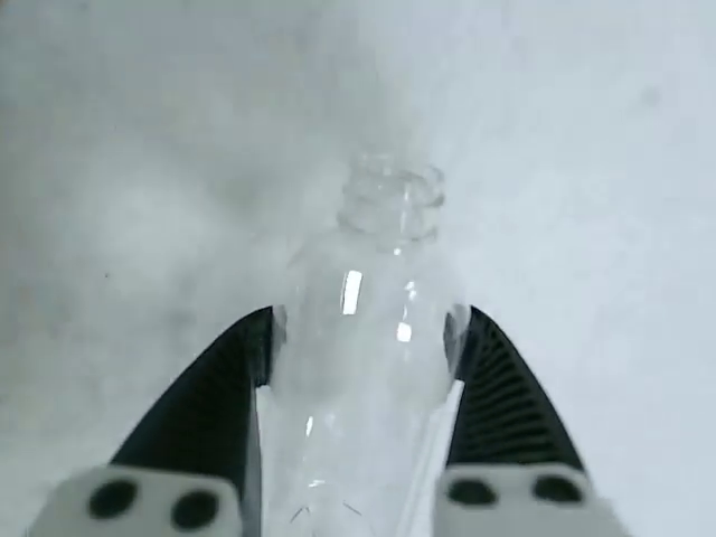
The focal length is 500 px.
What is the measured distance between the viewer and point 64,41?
131 mm

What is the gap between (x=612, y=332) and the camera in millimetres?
171

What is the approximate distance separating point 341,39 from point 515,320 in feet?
0.330

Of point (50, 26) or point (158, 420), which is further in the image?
point (50, 26)

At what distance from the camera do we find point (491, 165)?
14.6 cm

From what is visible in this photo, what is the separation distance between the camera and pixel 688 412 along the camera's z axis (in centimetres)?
19.4

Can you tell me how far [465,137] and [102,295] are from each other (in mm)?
120

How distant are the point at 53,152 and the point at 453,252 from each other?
119 mm

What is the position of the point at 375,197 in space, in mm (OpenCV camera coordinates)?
(2, -21, 149)

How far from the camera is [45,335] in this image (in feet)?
0.533

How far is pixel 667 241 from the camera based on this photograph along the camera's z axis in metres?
0.158

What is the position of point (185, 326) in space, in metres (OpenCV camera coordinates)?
(-0.058, 0.018, 0.162)

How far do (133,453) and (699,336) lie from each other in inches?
7.18

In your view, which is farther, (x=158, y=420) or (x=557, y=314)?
(x=557, y=314)

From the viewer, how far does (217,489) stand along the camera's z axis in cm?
7.3

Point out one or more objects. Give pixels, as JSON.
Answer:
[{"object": "uncapped clear bottle", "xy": [386, 224]}]

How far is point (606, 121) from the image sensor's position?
14.3 centimetres
